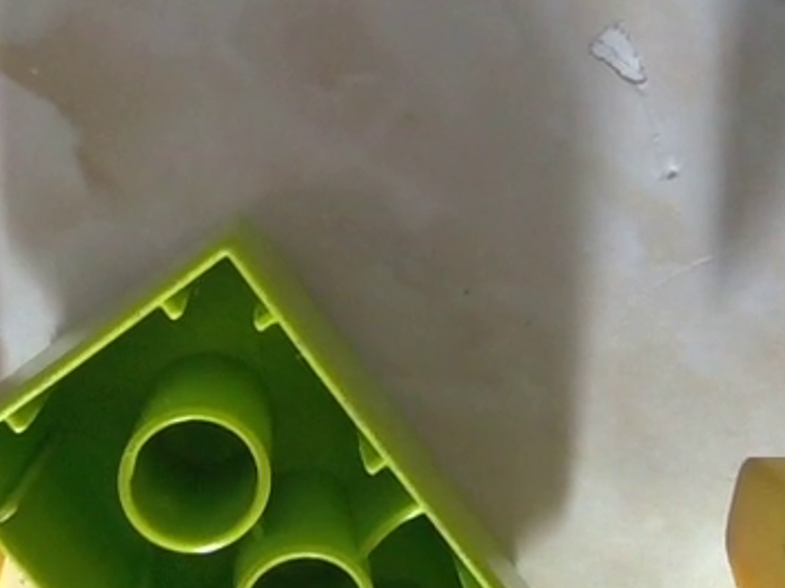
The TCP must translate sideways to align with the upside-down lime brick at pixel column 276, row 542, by 0.009 m to the left.
